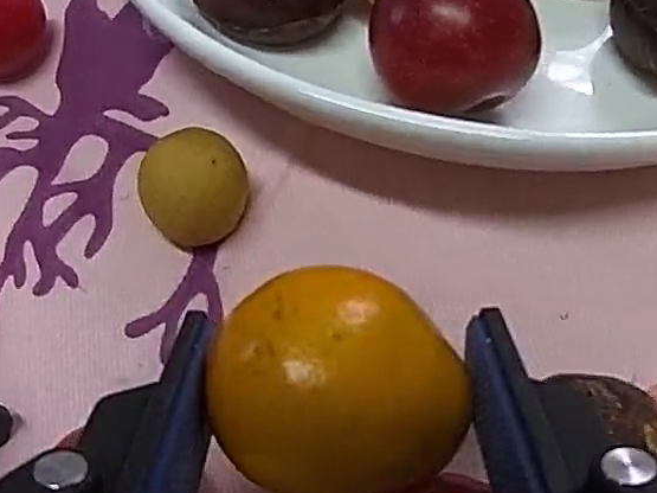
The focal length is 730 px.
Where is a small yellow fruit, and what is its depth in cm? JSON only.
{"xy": [193, 187], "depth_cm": 15.5}
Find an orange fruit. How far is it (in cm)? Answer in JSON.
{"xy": [335, 404], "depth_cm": 9.5}
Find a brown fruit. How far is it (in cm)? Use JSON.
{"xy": [643, 422], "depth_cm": 11.6}
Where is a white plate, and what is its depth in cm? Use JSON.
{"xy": [477, 138], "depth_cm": 13.9}
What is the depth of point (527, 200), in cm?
17.2
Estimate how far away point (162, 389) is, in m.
0.097
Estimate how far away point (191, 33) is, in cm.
16.1
